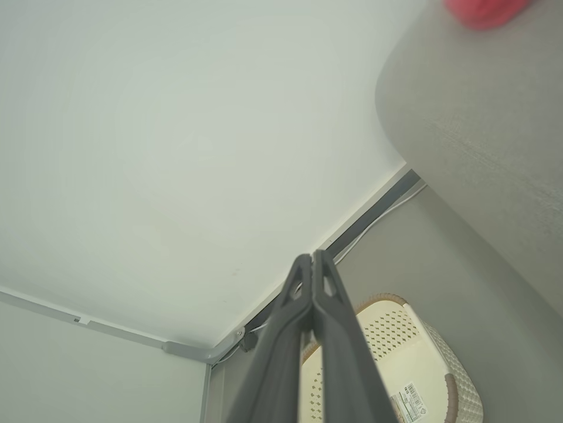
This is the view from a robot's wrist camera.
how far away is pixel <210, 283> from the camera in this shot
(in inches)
35.7 inches.
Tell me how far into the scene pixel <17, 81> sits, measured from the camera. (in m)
0.567 metres.
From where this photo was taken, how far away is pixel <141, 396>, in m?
0.834 metres.
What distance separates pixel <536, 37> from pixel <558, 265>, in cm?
17.3 centimetres.
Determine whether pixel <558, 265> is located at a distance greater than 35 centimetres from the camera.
No.
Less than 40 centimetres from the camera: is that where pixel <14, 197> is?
No.
